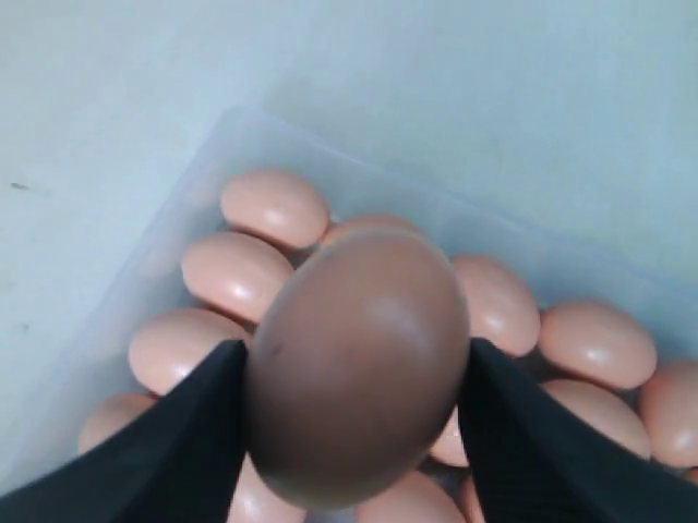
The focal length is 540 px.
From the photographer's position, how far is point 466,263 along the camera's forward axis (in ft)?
0.881

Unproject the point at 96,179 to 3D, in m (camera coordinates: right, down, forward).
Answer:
(-0.142, -0.033, 0.307)

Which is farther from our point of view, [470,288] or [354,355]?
[470,288]

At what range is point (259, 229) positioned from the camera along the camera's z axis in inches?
10.28

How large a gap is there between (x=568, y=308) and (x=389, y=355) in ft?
0.641

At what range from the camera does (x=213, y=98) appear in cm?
34.1

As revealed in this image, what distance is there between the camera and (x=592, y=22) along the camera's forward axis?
41.0 centimetres

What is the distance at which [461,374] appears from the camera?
106 mm

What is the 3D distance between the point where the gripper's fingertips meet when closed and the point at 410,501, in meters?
0.121

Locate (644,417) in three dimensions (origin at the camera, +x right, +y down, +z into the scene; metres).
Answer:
(0.135, 0.082, 0.246)

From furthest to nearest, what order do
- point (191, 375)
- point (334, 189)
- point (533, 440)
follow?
point (334, 189) > point (191, 375) > point (533, 440)

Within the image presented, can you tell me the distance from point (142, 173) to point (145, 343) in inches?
4.86

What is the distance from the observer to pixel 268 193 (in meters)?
0.263

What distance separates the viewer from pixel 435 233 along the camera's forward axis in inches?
12.53

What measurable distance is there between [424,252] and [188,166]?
9.33 inches

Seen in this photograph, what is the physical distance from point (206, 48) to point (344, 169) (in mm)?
127

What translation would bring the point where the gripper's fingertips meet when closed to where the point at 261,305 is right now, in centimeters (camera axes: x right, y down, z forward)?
(-4.1, -0.1, 12.5)

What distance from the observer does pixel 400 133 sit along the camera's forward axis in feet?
1.133

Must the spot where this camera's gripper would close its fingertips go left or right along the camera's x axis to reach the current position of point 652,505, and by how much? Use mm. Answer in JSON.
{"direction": "right", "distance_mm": 33}

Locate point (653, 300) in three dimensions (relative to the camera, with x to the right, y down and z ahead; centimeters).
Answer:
(18.2, 3.7, 32.2)

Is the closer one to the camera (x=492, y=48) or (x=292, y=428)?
(x=292, y=428)

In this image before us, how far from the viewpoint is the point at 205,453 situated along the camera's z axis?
0.089 metres

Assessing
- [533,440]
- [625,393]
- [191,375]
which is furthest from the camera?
[625,393]

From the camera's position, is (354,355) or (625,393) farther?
(625,393)

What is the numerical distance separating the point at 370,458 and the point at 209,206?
223mm

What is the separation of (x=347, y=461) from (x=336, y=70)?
0.306 m

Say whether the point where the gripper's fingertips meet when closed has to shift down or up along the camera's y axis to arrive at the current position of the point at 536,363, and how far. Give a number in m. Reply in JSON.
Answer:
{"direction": "down", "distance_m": 0.030}
